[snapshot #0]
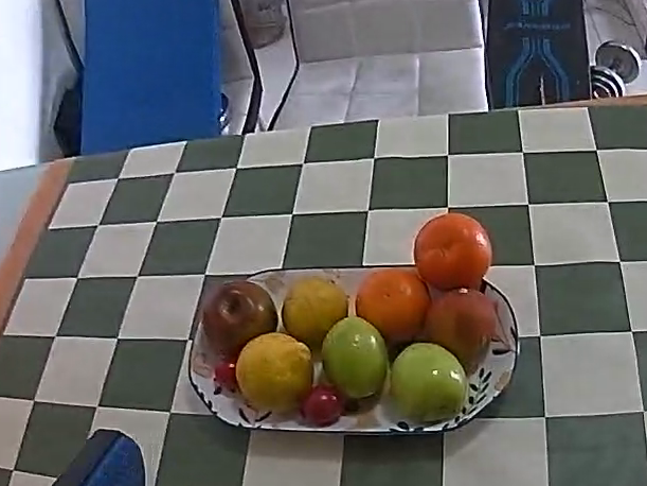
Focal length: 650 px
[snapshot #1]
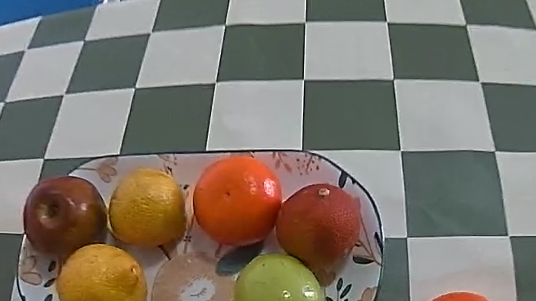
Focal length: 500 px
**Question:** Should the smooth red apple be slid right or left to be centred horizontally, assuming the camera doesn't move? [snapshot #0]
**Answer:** Left

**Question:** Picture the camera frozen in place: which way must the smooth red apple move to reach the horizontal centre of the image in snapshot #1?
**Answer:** Right

